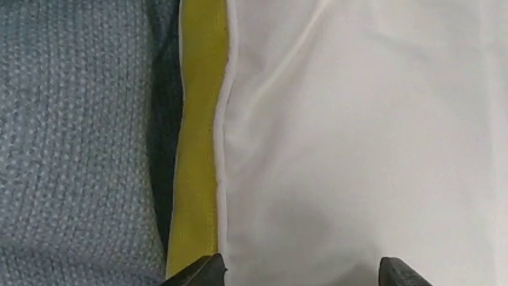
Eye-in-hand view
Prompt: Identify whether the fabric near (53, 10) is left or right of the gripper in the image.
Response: Left, judging by the image.

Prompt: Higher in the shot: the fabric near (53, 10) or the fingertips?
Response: In the shot, the fabric near (53, 10) appears higher than the fingertips.

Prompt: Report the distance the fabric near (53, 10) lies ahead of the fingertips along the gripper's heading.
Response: 0.049 m forward.

